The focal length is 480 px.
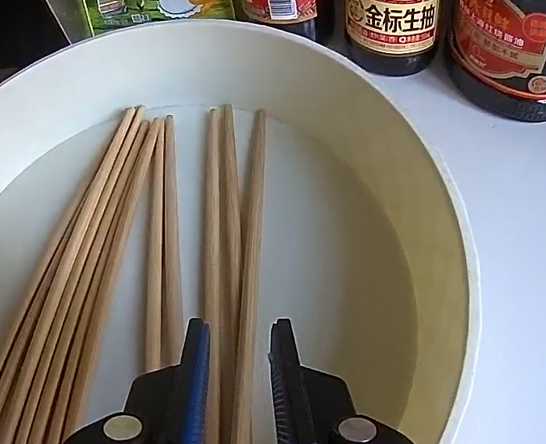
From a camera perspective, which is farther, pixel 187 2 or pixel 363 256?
pixel 187 2

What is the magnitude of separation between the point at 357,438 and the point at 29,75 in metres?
0.252

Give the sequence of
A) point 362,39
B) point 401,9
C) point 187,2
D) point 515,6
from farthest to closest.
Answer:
point 187,2 > point 362,39 > point 401,9 > point 515,6

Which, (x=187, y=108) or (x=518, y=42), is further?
(x=187, y=108)

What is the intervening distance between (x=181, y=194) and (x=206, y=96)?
2.42 inches

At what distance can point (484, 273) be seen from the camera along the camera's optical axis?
23.0cm

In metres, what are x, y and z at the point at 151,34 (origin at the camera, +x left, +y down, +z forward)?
(0.064, -0.101, 0.238)

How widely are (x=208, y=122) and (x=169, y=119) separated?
0.023 metres

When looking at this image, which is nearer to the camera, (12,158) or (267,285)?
(267,285)

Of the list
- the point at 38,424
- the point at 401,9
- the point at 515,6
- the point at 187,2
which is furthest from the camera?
the point at 187,2

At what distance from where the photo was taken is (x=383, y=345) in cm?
19.5

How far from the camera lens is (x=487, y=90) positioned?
0.873 ft

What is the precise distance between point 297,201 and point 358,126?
4.8 centimetres

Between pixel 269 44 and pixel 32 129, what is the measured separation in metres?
0.150

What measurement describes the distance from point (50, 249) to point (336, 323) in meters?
0.151

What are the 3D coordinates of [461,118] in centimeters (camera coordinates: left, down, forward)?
(-11.9, -6.4, 28.1)

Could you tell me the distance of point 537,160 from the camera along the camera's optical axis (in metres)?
0.258

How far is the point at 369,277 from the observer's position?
0.211 metres

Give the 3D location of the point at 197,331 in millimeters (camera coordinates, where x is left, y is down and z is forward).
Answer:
(18, 27, 115)

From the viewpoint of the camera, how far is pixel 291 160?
0.247m

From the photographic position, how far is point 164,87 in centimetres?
26.5

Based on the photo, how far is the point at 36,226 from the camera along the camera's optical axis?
0.818 ft

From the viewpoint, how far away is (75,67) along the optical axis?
245 millimetres
